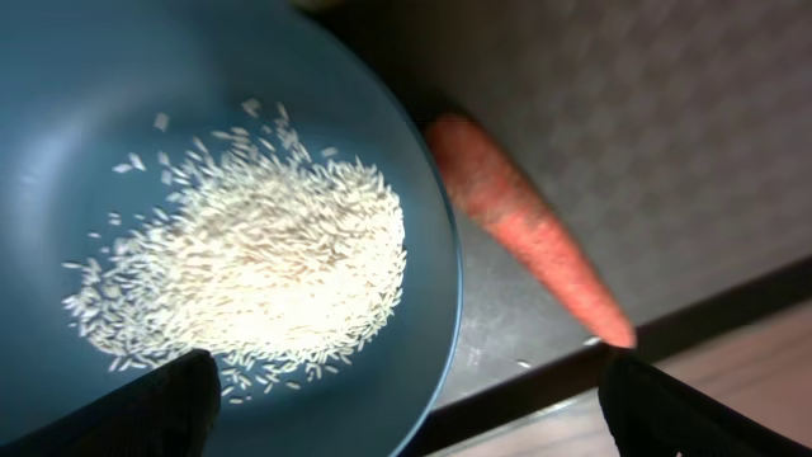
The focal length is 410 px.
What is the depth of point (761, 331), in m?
0.207
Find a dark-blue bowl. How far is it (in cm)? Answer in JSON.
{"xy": [117, 61], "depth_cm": 14.9}
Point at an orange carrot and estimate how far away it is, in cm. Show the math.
Pixel: (491, 192)
Opposite edges: (511, 253), (554, 216)
Apparent size = √((554 - 511)² + (253 - 216)²) = 57 px
Real size ≈ 2.3 cm
Distance from the camera = focal length × real size / apparent size = 410 × 2.3 / 57 = 16.5 cm
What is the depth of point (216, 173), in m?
0.173
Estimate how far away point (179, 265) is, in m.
0.179
